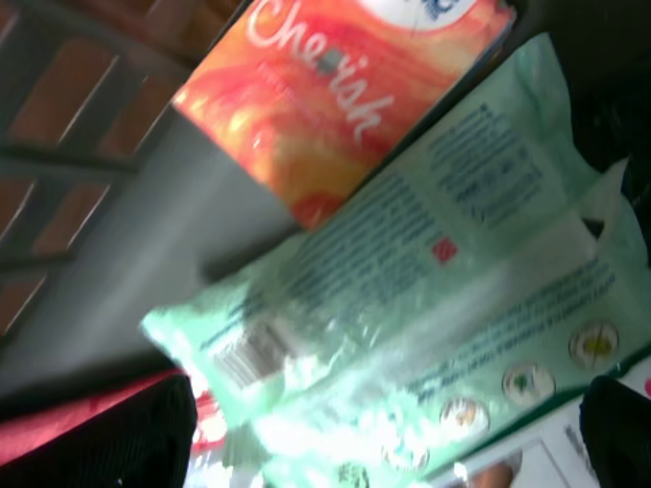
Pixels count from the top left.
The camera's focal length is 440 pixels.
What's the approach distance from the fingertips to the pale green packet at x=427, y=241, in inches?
1.2 in ahead.
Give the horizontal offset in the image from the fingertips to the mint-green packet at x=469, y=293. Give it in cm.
Just about 2.2 cm right.
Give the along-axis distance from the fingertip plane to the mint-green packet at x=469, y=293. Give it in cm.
About 2.4 cm.
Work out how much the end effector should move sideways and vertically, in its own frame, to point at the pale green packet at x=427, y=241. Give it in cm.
It's 1.2 cm right and 2.4 cm up.
